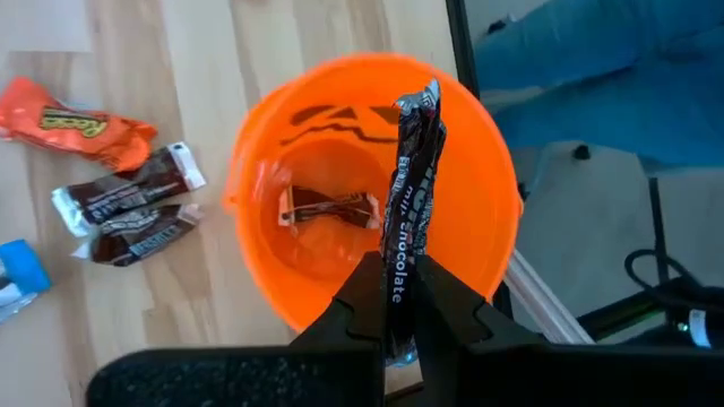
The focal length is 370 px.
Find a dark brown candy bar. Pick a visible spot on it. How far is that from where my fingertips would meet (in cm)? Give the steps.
Where the fingertips would meet: at (399, 271), depth ≈ 11.0 cm
Dark brown candy bar: at (139, 232), depth ≈ 22.0 cm
Ahead = object depth - fingertip depth = 22.0 - 11.0 = 11.0 cm
Right of the fingertips ≈ -14.6 cm
Down from the fingertips ≈ -0.4 cm
Straight-line distance = sqrt(ahead^2 + right^2 + down^2) = sqrt(11.0^2 + (-14.6)^2 + (-0.4)^2) = 18.3 cm
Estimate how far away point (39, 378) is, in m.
0.214
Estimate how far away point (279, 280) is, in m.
0.167
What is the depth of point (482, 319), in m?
0.068
